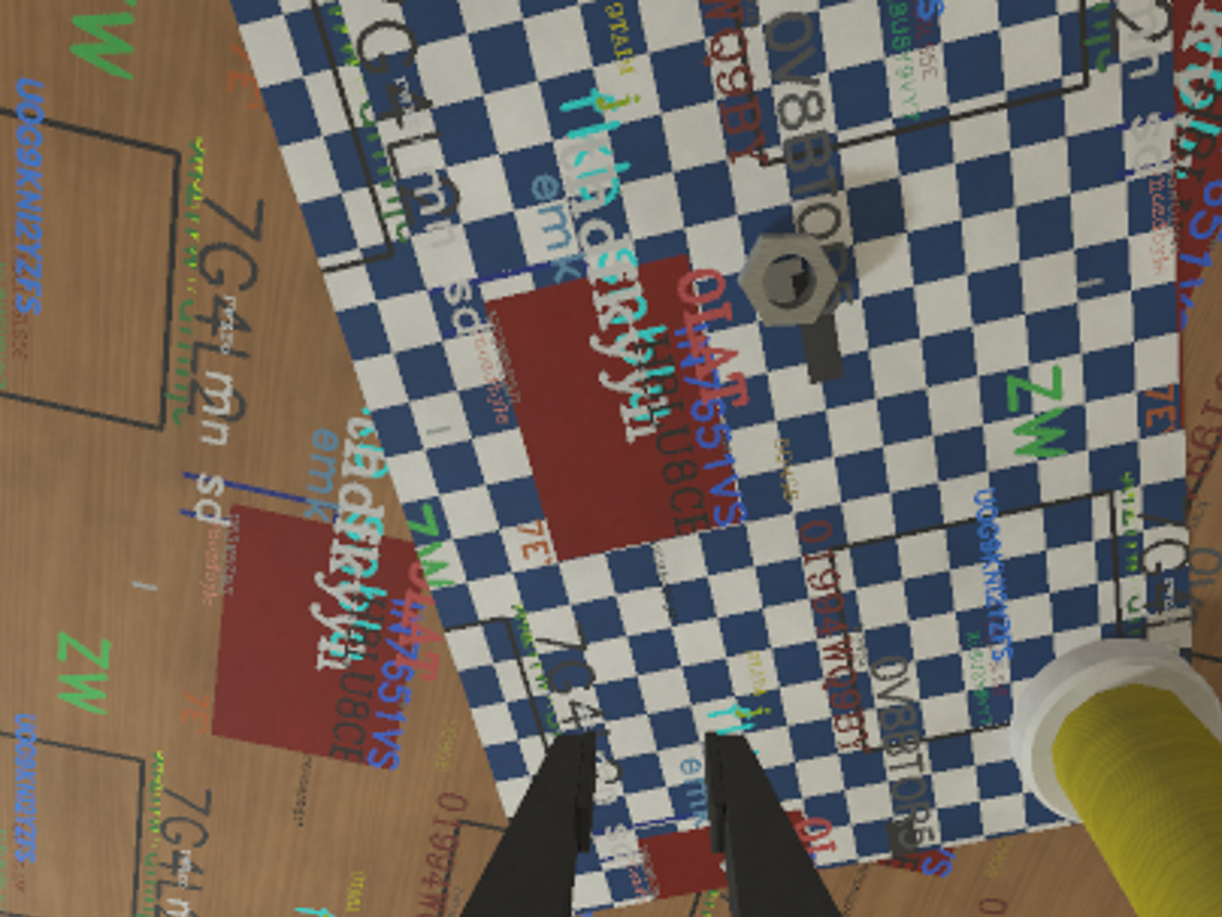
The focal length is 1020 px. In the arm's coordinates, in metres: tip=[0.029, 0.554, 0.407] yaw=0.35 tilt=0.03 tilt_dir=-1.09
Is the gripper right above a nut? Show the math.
Nut: at (815, 289)
Spot straight below the gripper: (647, 308)
Offset right in the picture ≈ 0.063 m
Offset up in the picture ≈ 0.010 m
Picture right, in the arm's axes = (cos(yaw), sin(yaw)) = (cos(0.35), sin(0.35)) = (0.939, 0.343)
Picture up, in the arm's axes = (-sin(yaw), cos(yaw)) = (-0.343, 0.939)
Move = offset right × picture right + offset up × picture up = 0.063 × (0.939, 0.343) + 0.010 × (-0.343, 0.939) = (0.056, 0.031) m
Goal = tip + move = (0.029, 0.554) + (0.056, 0.031) = (0.085, 0.585) m
Distance to move = √(0.056² + 0.031²) = 0.064 m
Lined up (within 0.02 m)? 0.064 ≥ 0.02, so no
